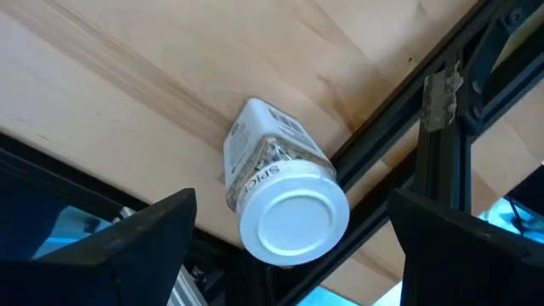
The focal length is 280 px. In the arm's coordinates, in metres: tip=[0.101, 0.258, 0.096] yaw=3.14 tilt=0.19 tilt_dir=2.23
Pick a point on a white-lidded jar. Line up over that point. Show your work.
White-lidded jar: at (285, 191)
Where the gripper would land: (297, 200)
Offset right in the picture ~ -0.005 m
Offset up in the picture ~ 0.006 m
Picture right, in the arm's axes = (cos(yaw), sin(yaw)) = (cos(3.14), sin(3.14)) = (-1.000, 0.002)
Picture up, in the arm's axes = (-sin(yaw), cos(yaw)) = (-0.002, -1.000)
Move = offset right * picture right + offset up * picture up = -0.005 * (-1.000, 0.002) + 0.006 * (-0.002, -1.000) = (0.005, -0.006) m
Target = tip + move = (0.101, 0.258) + (0.005, -0.006) = (0.106, 0.252) m
Length of the move = sqrt(0.005**2 + (-0.006)**2) = 0.008 m
Lined up before moving (within 0.02 m)? 0.008 < 0.02, so yes
